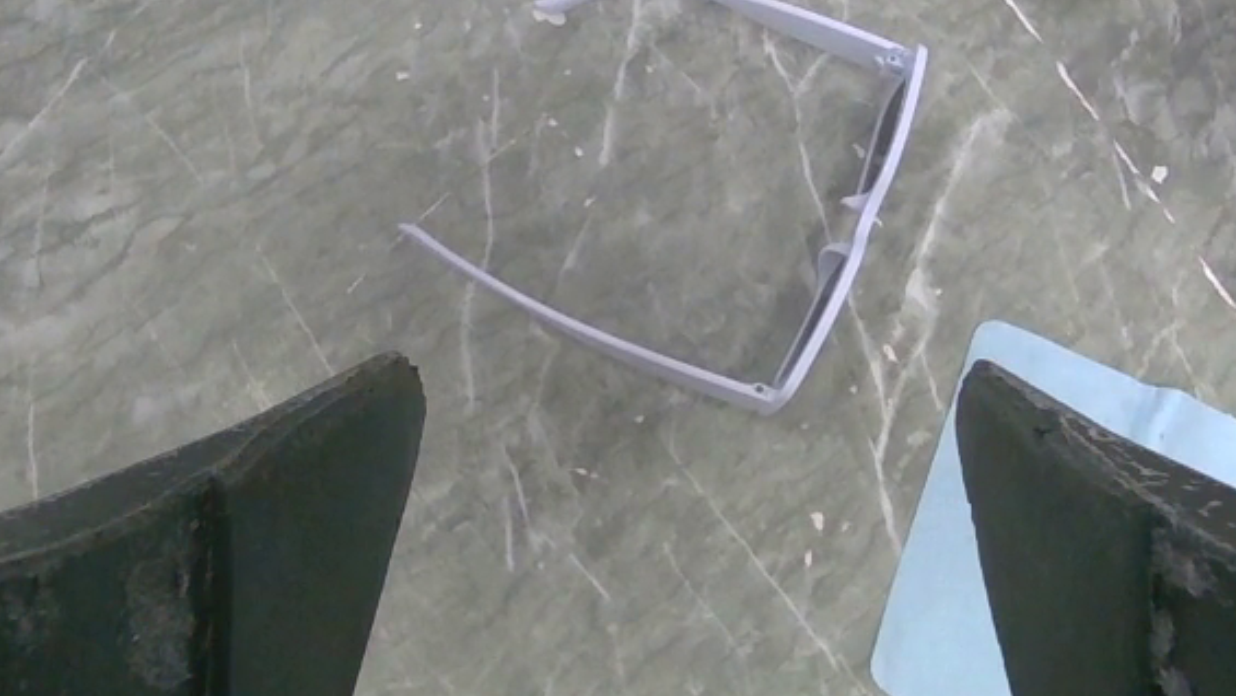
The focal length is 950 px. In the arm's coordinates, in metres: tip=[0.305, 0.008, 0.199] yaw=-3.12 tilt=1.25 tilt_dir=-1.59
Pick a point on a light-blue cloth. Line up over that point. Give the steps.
Light-blue cloth: pixel (935, 664)
Spot straight below the gripper: (639, 500)
Offset right in the image: about 0.102 m
Offset up in the image: about -0.051 m
Image right, in the arm's axes = (cos(yaw), sin(yaw)) = (cos(-3.12), sin(-3.12)) = (-1.000, -0.022)
Image up, in the arm's axes = (-sin(yaw), cos(yaw)) = (0.022, -1.000)
Move = offset right * image right + offset up * image up = 0.102 * (-1.000, -0.022) + (-0.051) * (0.022, -1.000) = (-0.103, 0.049) m
Goal = tip + move = (0.305, 0.008) + (-0.103, 0.049) = (0.202, 0.057) m
Distance to move = sqrt((-0.103)^2 + 0.049^2) = 0.114 m
Already lined up (within 0.02 m)? 0.114 >= 0.02, so no
